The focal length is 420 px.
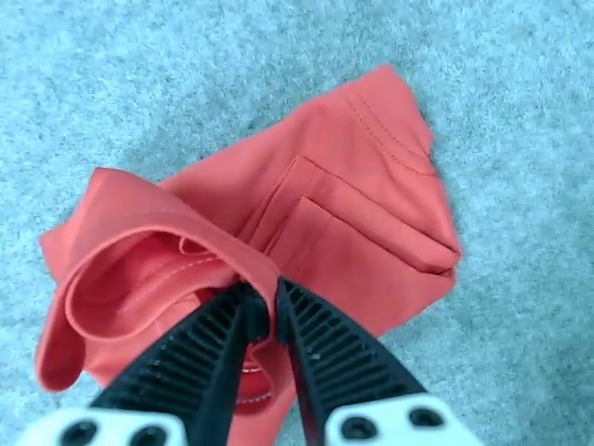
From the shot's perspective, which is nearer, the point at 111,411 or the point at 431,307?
the point at 111,411

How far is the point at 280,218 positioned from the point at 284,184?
0.017m

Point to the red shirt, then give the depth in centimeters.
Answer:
(371, 214), 21.0 centimeters

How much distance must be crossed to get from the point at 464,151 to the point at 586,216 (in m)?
0.078

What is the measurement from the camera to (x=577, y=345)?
23.5 centimetres

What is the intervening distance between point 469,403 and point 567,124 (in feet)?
0.536

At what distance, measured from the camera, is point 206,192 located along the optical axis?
0.196 metres

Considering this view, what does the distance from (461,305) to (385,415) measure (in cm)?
17.9

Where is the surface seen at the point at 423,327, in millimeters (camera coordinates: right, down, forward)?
(75, 60, 232)

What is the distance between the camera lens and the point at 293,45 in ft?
0.739

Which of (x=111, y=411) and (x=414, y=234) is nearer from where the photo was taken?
(x=111, y=411)

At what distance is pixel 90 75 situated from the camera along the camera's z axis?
8.72 inches

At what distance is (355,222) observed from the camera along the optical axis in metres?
0.210

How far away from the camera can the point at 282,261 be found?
0.664ft

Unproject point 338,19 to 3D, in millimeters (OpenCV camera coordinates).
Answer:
(28, -106, 226)

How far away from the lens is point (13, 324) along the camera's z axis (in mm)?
225

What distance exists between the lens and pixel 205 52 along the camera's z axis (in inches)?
8.79

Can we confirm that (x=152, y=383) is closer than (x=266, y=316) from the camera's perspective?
Yes
